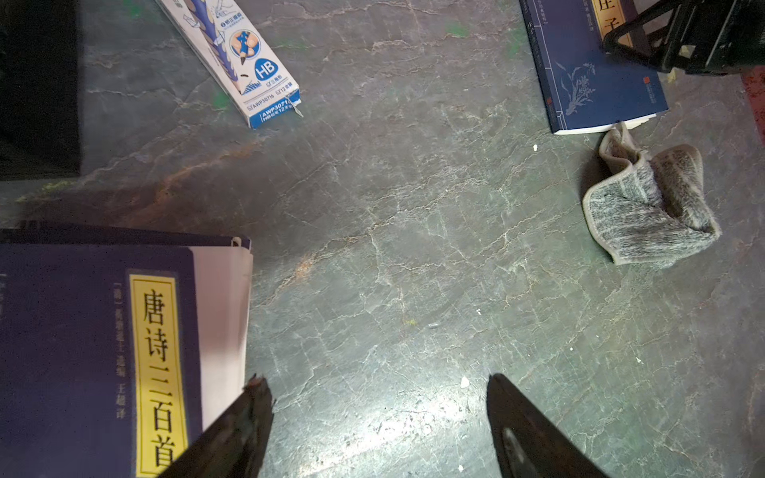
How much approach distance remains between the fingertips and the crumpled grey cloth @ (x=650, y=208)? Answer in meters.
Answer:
0.204
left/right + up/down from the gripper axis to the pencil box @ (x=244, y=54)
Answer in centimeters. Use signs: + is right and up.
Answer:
(-10.6, 11.3)
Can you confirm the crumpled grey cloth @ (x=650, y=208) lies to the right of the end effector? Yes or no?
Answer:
Yes
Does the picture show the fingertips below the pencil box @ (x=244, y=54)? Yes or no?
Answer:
Yes
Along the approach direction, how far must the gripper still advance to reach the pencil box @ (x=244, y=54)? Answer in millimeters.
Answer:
187
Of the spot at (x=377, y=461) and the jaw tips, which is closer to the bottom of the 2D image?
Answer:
The spot at (x=377, y=461)
